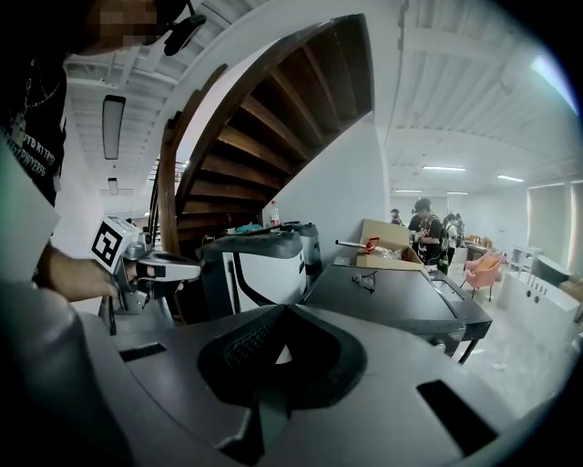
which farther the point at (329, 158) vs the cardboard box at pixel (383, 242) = point at (329, 158)
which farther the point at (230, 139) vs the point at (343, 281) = point at (230, 139)
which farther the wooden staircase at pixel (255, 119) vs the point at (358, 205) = point at (358, 205)
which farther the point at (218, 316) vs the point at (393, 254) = point at (393, 254)
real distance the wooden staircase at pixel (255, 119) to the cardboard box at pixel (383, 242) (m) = 1.74
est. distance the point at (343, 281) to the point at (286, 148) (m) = 1.40
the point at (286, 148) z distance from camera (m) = 1.34
